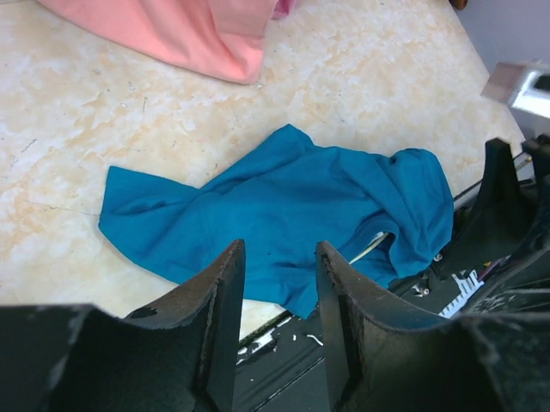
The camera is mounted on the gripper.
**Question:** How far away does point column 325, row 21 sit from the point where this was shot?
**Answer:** 50.8 cm

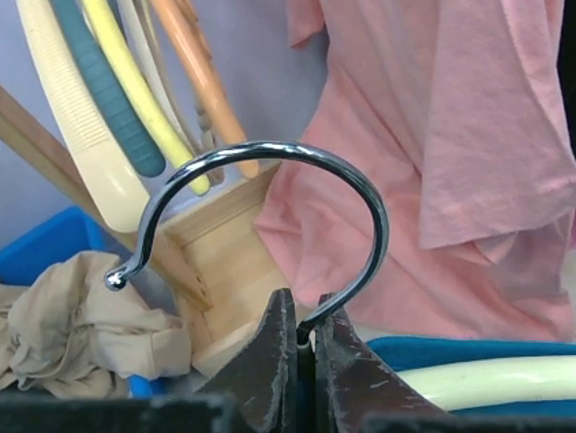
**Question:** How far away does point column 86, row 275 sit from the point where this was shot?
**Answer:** 59.8 cm

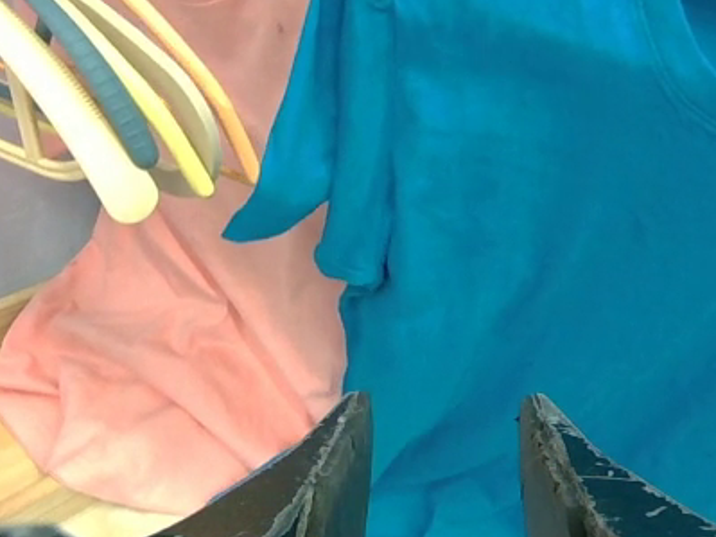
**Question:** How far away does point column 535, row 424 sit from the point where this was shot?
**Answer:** 12.0 cm

